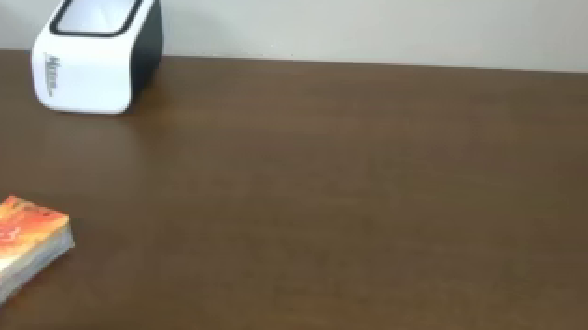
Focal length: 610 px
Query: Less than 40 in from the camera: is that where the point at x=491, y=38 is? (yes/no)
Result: Yes.
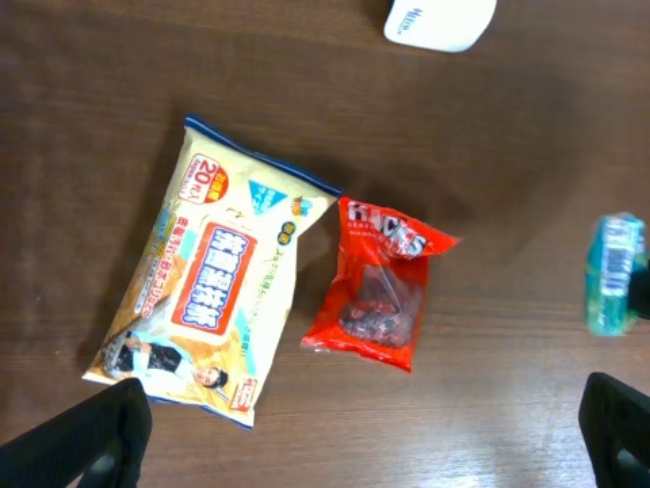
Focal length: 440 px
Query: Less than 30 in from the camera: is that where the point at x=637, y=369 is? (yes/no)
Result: Yes.
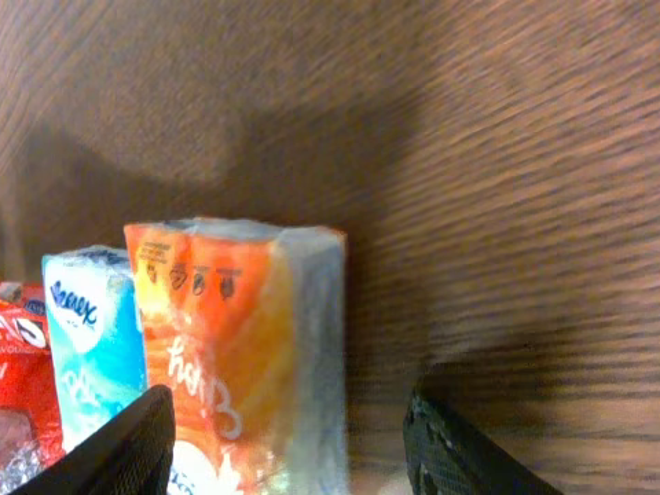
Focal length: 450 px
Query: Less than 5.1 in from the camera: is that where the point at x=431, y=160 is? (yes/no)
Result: Yes.
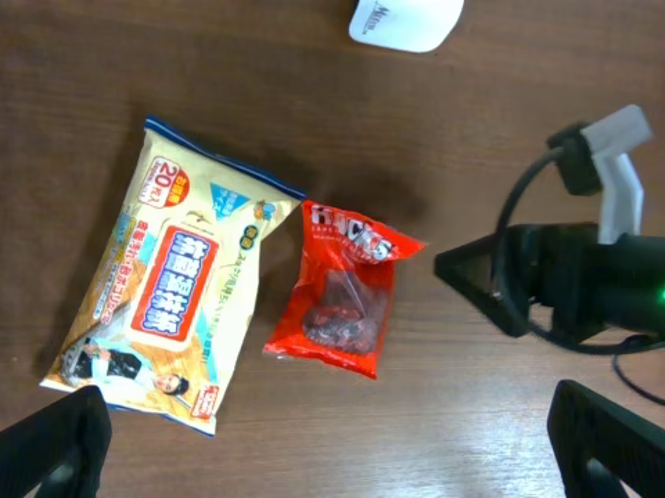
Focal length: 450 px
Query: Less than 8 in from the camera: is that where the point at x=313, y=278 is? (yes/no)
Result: No.
